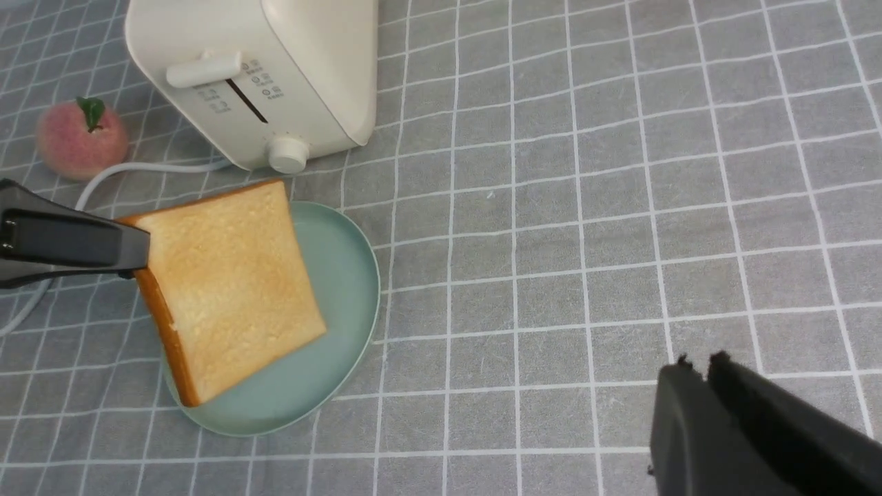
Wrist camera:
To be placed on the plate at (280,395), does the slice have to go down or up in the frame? down
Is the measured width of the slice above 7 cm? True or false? true
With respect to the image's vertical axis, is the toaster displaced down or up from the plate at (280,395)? up
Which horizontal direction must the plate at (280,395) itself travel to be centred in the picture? right
